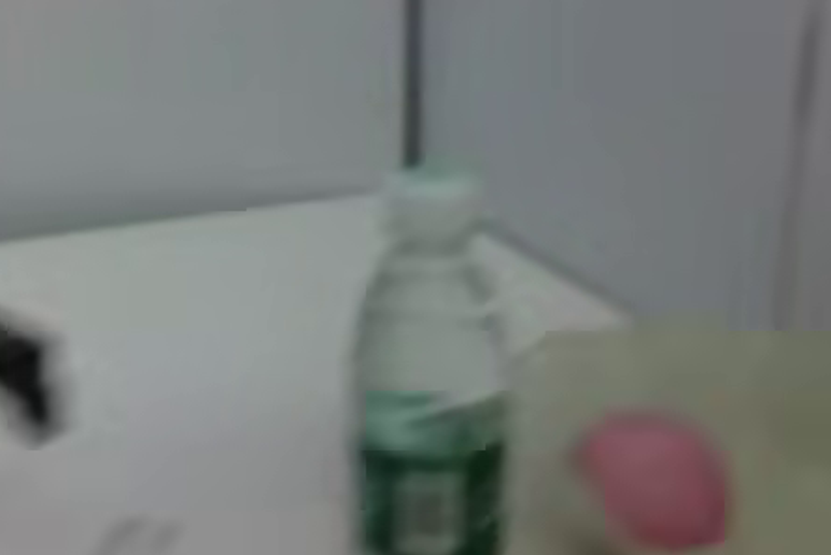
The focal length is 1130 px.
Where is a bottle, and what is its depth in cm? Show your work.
Position in the image: (430, 367)
Opposite edges: (357, 399), (507, 399)
Apparent size = 507 − 357 = 150 px
Real size ≈ 5.4 cm
Distance from the camera = focal length × real size ÷ apparent size = 1130 × 5.4 ÷ 150 = 40.7 cm
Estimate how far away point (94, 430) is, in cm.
59.4
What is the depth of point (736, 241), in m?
0.622
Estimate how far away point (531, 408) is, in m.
0.531
